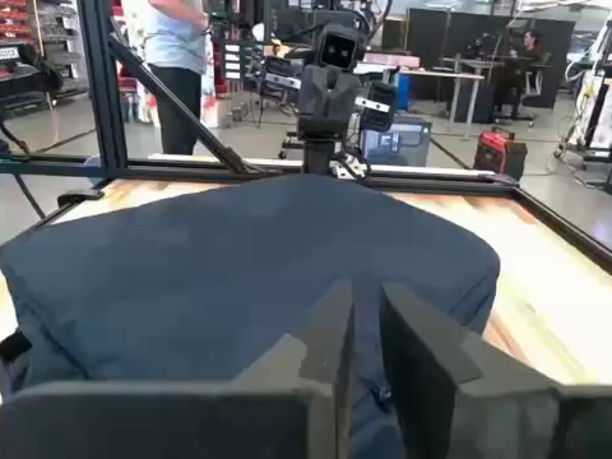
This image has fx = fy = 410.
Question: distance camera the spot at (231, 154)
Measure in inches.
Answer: 29.2

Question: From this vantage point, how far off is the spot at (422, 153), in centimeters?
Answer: 289.7

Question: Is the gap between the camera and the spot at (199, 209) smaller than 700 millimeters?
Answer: Yes.

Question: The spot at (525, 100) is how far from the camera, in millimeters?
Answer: 4767

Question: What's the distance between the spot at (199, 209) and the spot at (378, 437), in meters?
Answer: 0.223

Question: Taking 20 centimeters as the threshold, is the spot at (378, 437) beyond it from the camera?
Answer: Yes.

